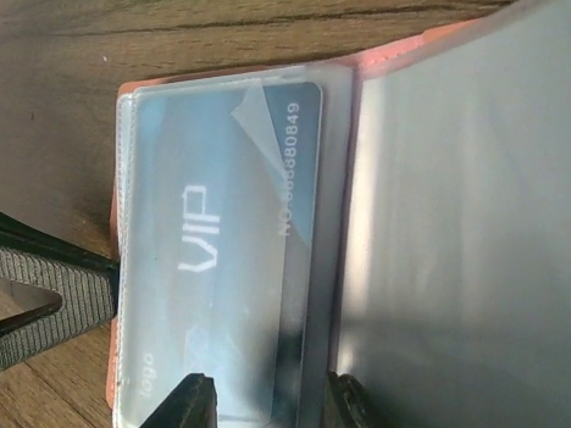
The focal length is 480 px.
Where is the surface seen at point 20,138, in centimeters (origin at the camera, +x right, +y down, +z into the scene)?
(-12.0, -3.4, 20.9)

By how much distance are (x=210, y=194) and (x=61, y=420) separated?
129 mm

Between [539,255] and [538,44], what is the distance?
0.034m

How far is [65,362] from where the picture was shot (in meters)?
0.176

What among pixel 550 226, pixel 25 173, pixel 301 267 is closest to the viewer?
pixel 550 226

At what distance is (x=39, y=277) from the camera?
0.129 m

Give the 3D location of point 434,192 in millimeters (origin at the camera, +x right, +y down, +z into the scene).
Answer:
(27, -4, 88)

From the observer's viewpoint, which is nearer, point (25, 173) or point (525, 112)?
point (525, 112)

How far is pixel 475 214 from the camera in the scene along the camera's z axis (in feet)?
0.275

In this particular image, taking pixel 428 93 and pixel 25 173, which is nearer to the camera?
pixel 428 93

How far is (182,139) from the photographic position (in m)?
0.115

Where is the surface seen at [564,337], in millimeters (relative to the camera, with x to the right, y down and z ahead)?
(42, 19, 73)

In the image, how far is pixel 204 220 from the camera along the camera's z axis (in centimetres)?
11.0

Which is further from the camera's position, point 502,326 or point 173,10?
point 173,10

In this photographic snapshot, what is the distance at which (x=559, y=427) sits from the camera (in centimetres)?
7.4

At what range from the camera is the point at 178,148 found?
116mm

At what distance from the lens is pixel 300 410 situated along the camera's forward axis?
0.315 ft

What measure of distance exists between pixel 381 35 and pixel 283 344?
0.067 metres

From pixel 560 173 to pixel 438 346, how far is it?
0.117 ft

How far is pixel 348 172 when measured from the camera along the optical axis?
3.85 inches

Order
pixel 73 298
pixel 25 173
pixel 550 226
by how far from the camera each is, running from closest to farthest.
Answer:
pixel 550 226 → pixel 73 298 → pixel 25 173

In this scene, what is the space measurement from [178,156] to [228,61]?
0.105 feet
